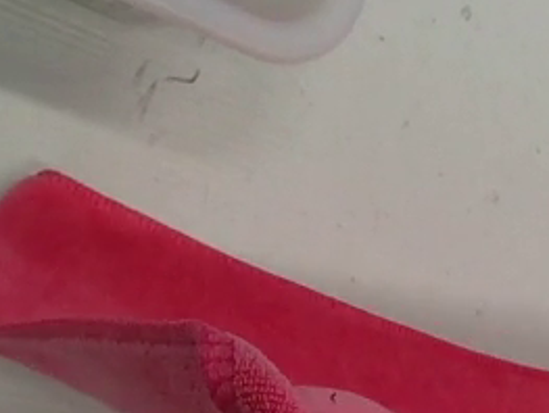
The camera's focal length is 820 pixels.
[request] How far off is the surface at (449, 230) from whoever took this picture, in centimeters? Round it. Just the number.
[reply] 44
[request] Which object has the greater depth, the surface at (130, 263) or the surface at (439, 57)?
[reply] surface at (439, 57)
[request] If I'm looking through this camera, how far away is the surface at (487, 157), in centimeters? Round it. Just the number.
[reply] 46
[request] Find the distance between the surface at (226, 245) and the camera. (in centimeters) Round it. Just the number.
[reply] 37
[request] Say which is nearer to the lens: the surface at (92, 195) or the surface at (314, 76).
[reply] surface at (92, 195)
